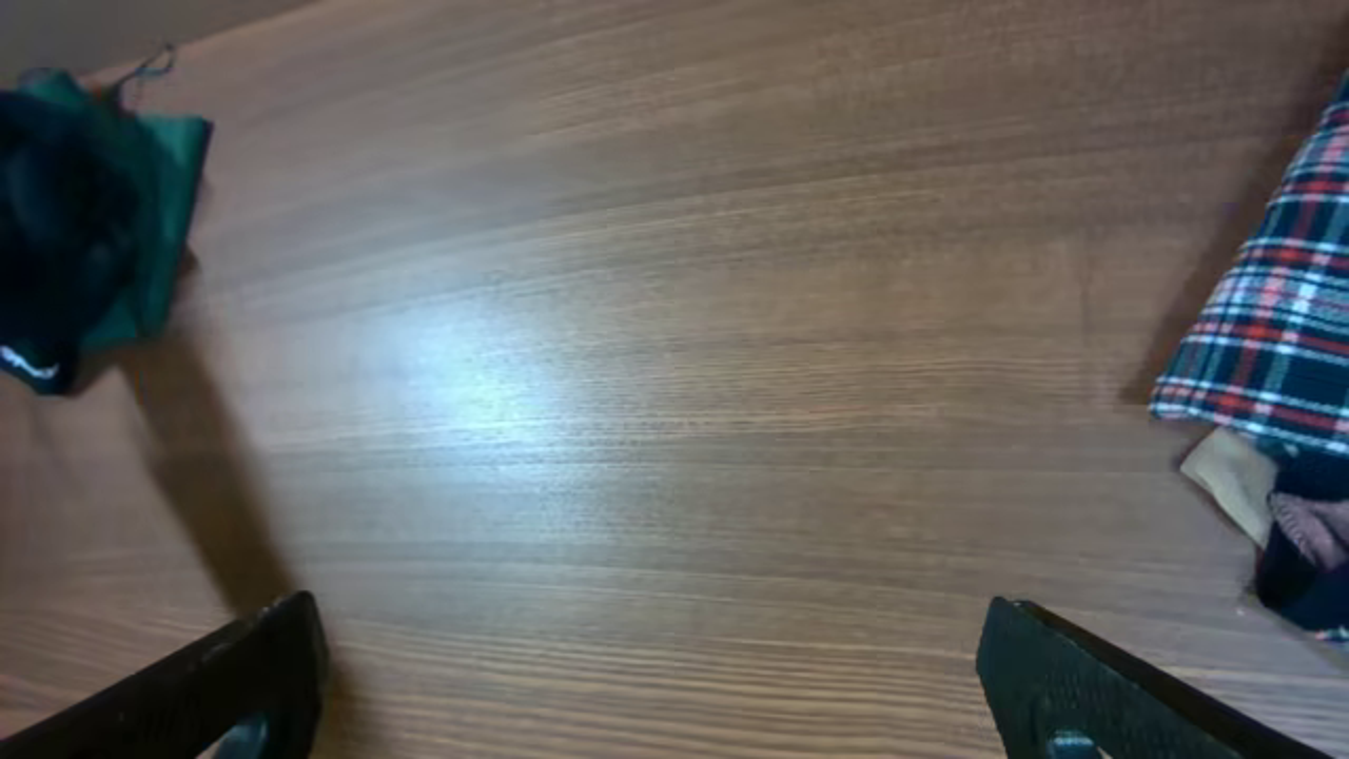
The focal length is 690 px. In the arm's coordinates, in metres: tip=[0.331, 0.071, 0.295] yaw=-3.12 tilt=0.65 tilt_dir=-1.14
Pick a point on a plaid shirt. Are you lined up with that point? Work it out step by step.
Plaid shirt: pixel (1253, 378)
Where the gripper would land if lowered vertically: (828, 523)
Error right in the image ≈ 0.193 m
Error up in the image ≈ 0.070 m
Image right, in the arm's axes = (cos(yaw), sin(yaw)) = (cos(-3.12), sin(-3.12)) = (-1.000, -0.022)
Image up, in the arm's axes = (-sin(yaw), cos(yaw)) = (0.022, -1.000)
Move = error right · image right + error up · image up = 0.193 · (-1.000, -0.022) + 0.070 · (0.022, -1.000) = (-0.191, -0.074) m
Goal = tip + move = (0.331, 0.071) + (-0.191, -0.074) = (0.140, -0.003) m
Distance to move = √((-0.191)² + (-0.074)²) = 0.205 m
Lined up (within 0.02 m)? 0.205 ≥ 0.02, so no
